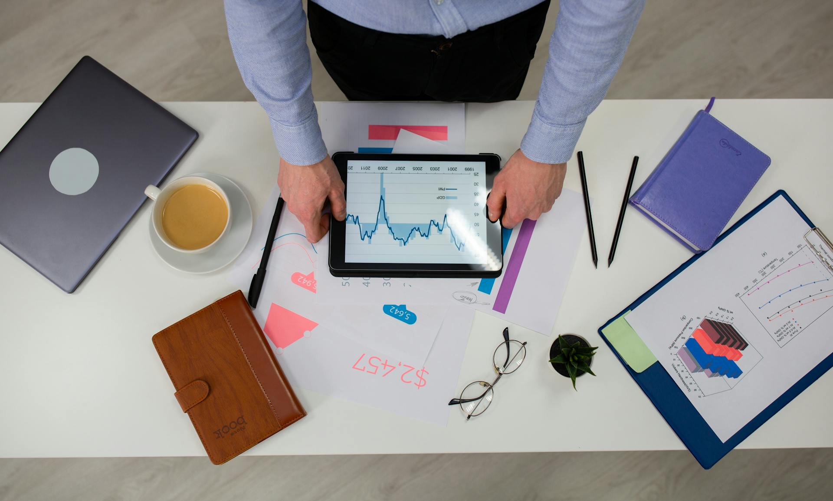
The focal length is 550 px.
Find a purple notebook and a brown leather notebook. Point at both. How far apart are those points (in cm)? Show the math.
Purple notebook: at (700, 182), depth: about 85.6 cm
Brown leather notebook: at (227, 378), depth: about 78.3 cm
Difference across the image: about 77.0 cm
Depth difference = 85.6 - 78.3 = 7.3 cm
Total distance = sqrt(difference across the image^2 + depth difference^2) = sqrt(77.0^2 + 7.3^2) = 77.3 cm
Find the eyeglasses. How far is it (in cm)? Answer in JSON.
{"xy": [486, 389], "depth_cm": 82.1}
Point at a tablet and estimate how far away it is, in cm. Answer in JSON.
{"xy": [416, 218], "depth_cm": 81.3}
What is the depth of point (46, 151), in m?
0.849
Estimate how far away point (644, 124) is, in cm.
90.0
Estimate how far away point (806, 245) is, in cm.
85.4
